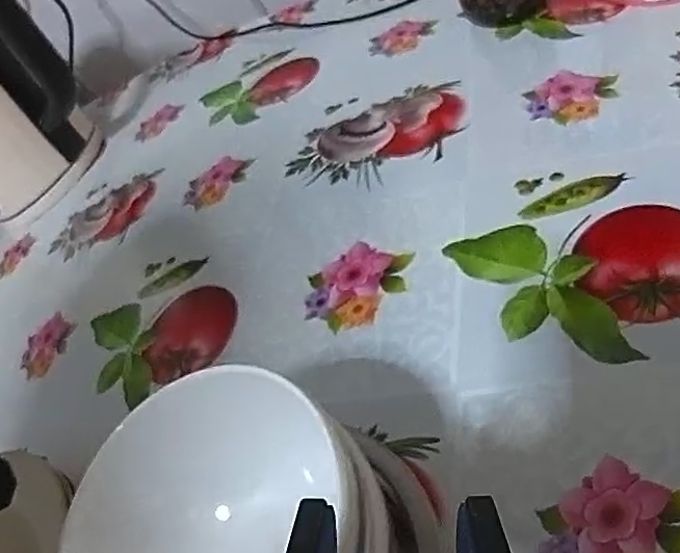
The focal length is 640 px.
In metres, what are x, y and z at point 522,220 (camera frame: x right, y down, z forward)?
(0.088, -0.028, 0.303)

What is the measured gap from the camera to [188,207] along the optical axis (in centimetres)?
44.8

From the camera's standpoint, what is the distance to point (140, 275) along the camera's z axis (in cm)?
42.3

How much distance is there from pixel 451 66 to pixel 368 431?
0.274 m

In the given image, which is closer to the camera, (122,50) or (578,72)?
(578,72)

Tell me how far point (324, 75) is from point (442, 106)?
134 mm

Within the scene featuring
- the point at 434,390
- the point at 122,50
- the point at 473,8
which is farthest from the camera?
the point at 122,50

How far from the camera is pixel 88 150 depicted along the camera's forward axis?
606mm

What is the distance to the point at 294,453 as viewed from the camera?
0.173 meters

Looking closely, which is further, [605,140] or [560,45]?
[560,45]

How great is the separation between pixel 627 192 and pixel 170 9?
0.671m

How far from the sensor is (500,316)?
273 millimetres

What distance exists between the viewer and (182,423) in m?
0.183

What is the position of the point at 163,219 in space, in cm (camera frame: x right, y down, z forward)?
(-12.9, -4.3, 45.5)

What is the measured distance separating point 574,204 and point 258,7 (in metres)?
0.585

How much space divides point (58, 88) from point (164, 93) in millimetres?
138

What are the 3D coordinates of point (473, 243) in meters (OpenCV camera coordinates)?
(0.065, -0.017, 0.308)

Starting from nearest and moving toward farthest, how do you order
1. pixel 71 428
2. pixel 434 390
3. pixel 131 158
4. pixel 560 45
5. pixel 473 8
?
pixel 434 390 → pixel 71 428 → pixel 560 45 → pixel 473 8 → pixel 131 158

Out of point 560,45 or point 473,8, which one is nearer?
point 560,45

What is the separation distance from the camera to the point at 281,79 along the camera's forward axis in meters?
0.524

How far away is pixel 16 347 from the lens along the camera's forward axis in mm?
451

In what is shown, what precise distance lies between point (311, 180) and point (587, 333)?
0.694ft

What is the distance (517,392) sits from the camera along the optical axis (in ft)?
0.806
